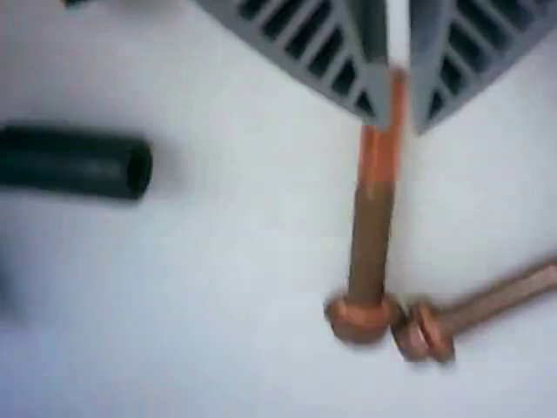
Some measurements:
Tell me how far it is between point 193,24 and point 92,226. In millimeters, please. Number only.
132
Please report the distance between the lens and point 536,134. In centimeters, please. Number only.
21.8
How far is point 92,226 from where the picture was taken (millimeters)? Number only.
209
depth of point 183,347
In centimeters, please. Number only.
19.7
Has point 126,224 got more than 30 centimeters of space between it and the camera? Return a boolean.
False
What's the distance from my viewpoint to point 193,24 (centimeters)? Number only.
23.8
